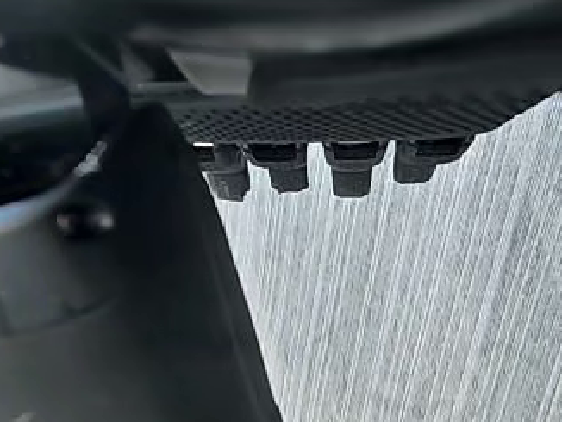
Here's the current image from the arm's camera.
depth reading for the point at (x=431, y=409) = 0.751m.
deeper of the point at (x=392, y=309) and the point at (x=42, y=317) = The point at (x=392, y=309).
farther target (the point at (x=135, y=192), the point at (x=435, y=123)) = The point at (x=435, y=123).
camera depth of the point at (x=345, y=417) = 0.882m.
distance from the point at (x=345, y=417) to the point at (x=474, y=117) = 0.886m.
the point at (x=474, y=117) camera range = 0.089m.
